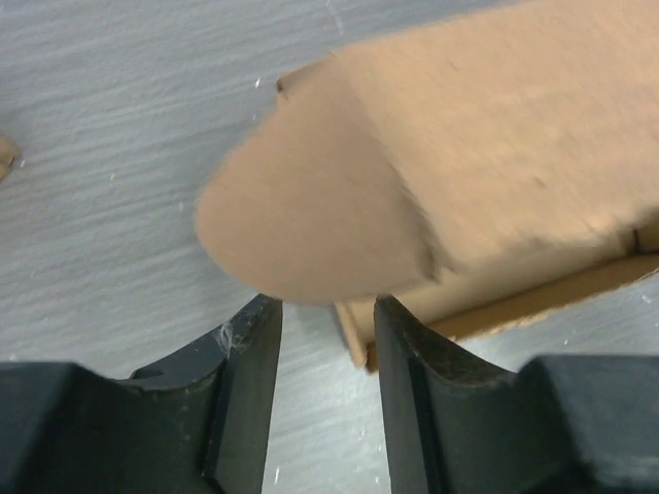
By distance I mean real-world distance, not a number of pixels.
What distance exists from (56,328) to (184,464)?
0.288m

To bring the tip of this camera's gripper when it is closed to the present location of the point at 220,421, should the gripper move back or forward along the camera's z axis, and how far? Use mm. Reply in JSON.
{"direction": "back", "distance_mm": 77}

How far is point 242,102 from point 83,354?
221 mm

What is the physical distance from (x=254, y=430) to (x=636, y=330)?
1.128ft

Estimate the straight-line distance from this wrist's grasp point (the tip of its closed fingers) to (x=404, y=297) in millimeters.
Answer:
159

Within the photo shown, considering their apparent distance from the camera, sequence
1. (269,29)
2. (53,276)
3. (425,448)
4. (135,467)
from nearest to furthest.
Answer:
(135,467), (425,448), (53,276), (269,29)

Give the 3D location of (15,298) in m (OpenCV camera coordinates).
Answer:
(-0.227, 0.036, 0.288)

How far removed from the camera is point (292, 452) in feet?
0.963

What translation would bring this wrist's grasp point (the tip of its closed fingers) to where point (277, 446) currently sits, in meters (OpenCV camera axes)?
(-0.036, 0.127, 0.144)

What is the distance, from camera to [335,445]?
296 mm

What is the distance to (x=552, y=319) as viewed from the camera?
0.316m

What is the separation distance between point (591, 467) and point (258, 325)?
0.282 feet

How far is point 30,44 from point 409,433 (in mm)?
382

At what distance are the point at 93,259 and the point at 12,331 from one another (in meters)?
0.075

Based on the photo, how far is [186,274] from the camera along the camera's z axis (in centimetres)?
29.9

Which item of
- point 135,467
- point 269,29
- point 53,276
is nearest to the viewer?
point 135,467

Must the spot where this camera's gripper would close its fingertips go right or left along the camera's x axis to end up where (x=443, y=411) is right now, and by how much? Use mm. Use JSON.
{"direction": "right", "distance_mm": 19}

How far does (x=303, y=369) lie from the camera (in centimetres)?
29.9

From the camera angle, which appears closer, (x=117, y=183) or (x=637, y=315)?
(x=117, y=183)

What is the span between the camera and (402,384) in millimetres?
95

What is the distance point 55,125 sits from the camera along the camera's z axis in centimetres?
30.1

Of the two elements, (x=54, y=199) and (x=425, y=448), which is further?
(x=54, y=199)

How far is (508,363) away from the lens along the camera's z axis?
0.310 meters

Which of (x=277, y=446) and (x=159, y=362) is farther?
(x=277, y=446)

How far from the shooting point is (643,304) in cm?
32.3

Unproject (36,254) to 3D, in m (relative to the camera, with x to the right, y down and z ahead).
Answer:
(-0.215, 0.004, 0.292)

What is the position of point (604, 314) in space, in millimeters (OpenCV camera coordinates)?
(220, 52, 320)
